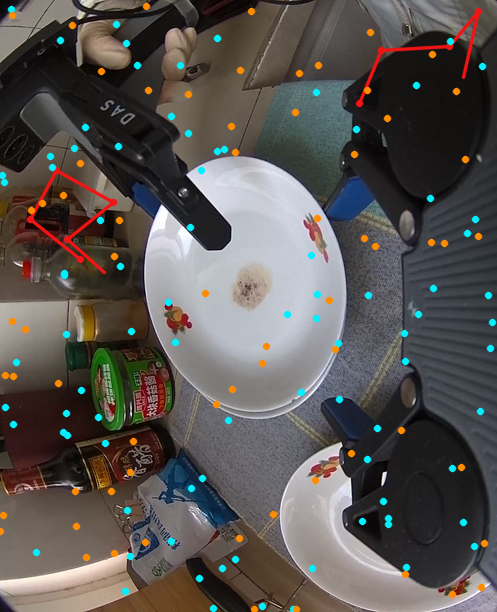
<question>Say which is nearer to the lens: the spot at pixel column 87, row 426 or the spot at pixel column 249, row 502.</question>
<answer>spot at pixel column 249, row 502</answer>
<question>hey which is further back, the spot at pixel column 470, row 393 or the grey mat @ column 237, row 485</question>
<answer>grey mat @ column 237, row 485</answer>
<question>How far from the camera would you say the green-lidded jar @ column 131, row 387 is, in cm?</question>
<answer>28.4</answer>
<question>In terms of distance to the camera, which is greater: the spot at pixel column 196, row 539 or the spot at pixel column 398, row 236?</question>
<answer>spot at pixel column 196, row 539</answer>
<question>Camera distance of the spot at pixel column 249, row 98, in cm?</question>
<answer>23.6</answer>
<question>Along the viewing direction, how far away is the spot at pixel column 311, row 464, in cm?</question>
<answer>16.4</answer>
